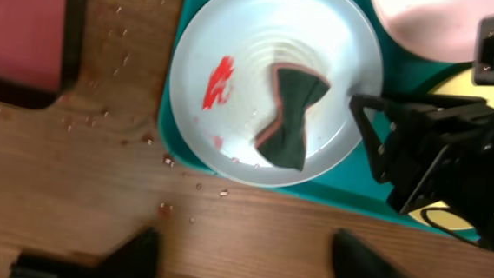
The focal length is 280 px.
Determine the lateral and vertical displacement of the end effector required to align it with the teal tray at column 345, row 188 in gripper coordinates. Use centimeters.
right by 11.1 cm, down by 11.3 cm
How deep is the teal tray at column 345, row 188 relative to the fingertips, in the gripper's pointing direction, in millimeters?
186 mm
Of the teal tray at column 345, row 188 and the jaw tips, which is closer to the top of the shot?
the teal tray at column 345, row 188
